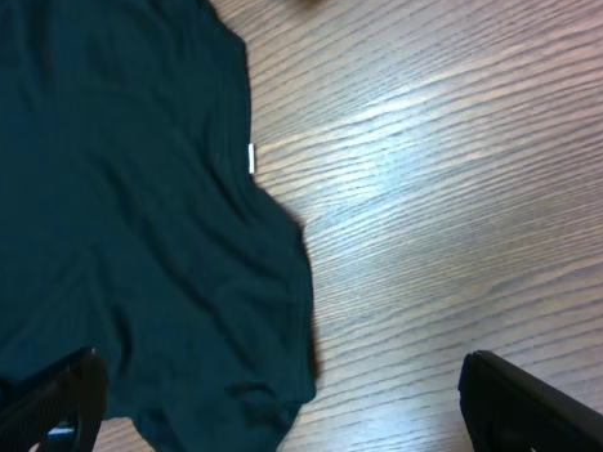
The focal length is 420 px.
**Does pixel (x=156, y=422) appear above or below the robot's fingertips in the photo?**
Pixel (x=156, y=422) appears below the robot's fingertips in the photo.

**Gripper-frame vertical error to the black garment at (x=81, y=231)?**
It's 11.9 cm down.

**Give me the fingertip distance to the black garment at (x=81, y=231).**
39.5 cm from the fingertips.

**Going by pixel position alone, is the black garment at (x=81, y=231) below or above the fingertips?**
In the frame, the black garment at (x=81, y=231) is above the fingertips.

